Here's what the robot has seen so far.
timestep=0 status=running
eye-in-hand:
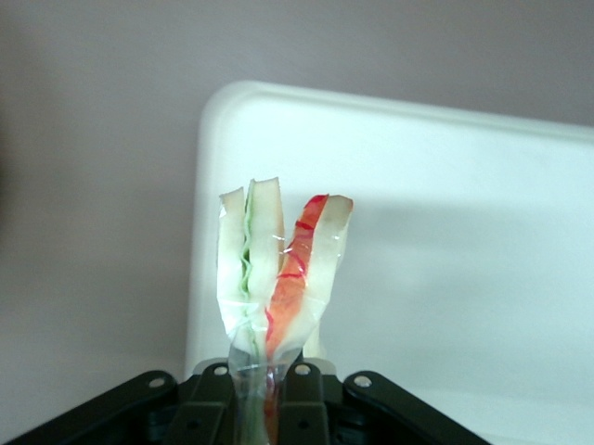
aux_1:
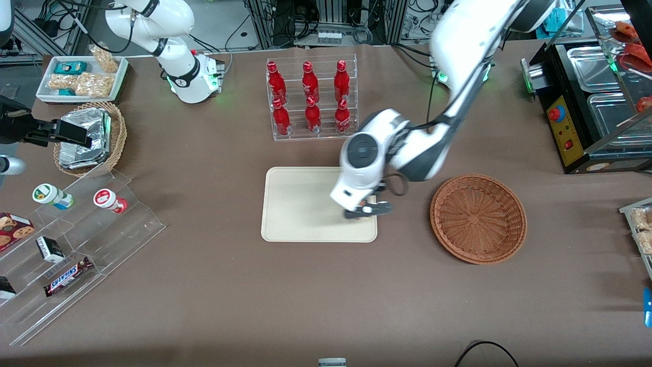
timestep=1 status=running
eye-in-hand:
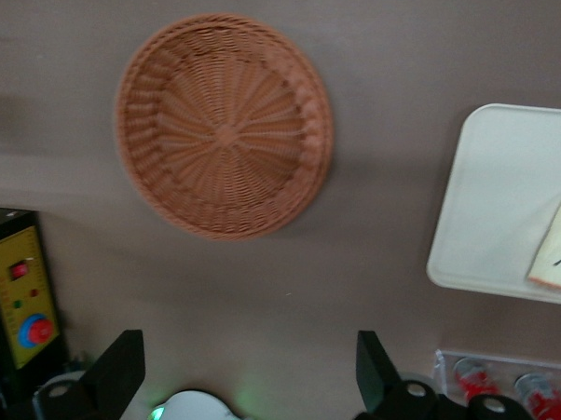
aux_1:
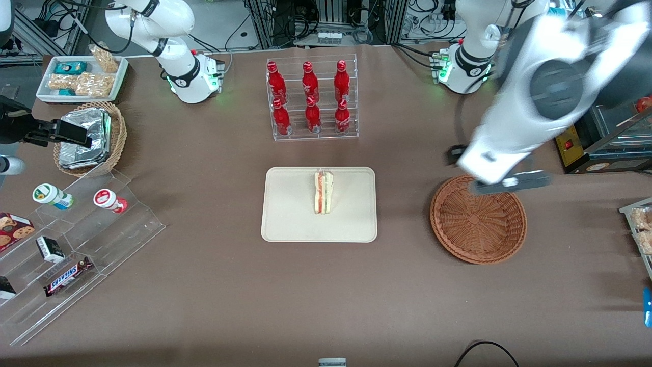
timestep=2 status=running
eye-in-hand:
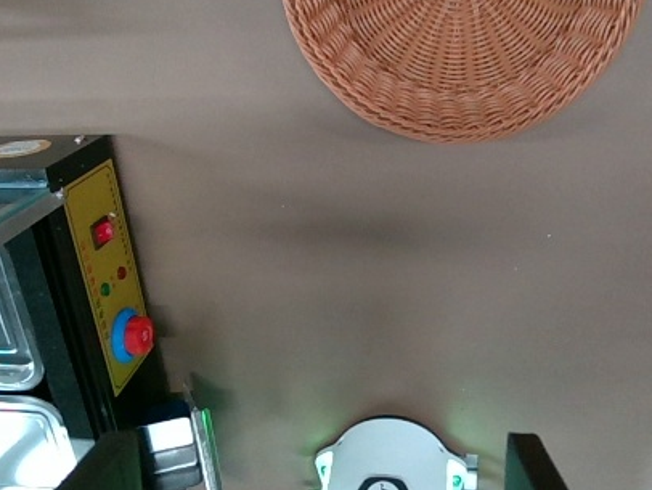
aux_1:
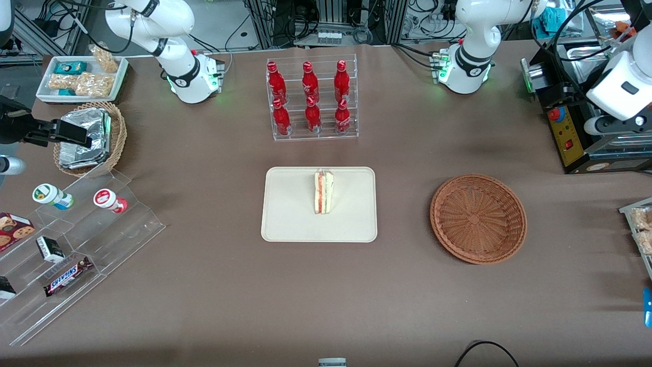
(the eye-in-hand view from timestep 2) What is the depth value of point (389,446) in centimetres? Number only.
70.2

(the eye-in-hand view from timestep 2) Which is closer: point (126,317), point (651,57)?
point (651,57)

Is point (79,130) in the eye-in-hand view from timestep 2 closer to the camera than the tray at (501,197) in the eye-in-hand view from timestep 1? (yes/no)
no

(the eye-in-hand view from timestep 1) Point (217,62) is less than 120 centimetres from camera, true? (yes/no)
yes

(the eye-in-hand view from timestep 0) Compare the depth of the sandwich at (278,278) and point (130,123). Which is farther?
point (130,123)

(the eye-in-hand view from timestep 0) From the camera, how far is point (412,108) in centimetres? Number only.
24.5

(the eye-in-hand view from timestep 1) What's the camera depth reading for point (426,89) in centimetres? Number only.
46.9

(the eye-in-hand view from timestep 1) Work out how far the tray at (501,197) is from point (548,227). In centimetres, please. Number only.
8.0

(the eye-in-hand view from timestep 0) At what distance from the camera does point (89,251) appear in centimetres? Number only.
28.4

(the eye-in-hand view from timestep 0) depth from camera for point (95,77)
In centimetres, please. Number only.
25.2

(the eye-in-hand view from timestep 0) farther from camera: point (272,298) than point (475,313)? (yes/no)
no

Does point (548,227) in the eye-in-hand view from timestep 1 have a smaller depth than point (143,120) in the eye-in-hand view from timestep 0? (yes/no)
no

